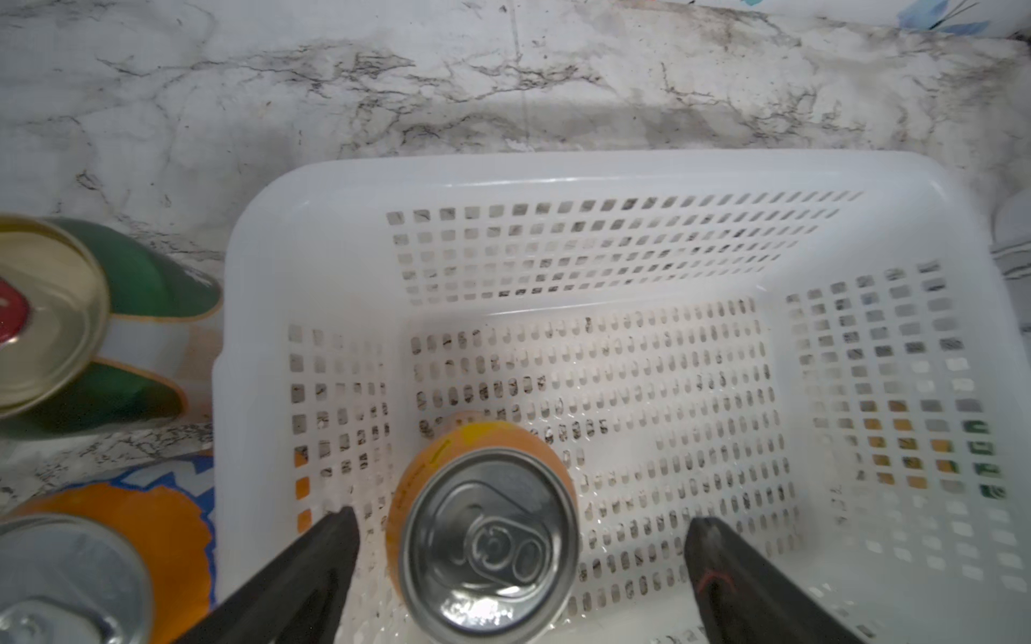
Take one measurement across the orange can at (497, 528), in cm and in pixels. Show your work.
Actual span ≈ 6.0 cm
Opposite edges: (386, 525), (578, 531)
Span in pixels = √((578 - 386)² + (531 - 525)²) = 192 px
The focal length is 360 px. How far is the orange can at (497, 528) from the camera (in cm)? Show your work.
Depth = focal length · actual span / span in pixels = 360 · 6.0 / 192 = 11.2 cm
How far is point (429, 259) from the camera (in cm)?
17.3
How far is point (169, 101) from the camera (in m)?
0.221
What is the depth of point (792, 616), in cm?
6.2
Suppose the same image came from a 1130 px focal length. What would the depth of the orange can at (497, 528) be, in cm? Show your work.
Depth = focal length · actual span / span in pixels = 1130 · 6.0 / 192 = 35.3 cm
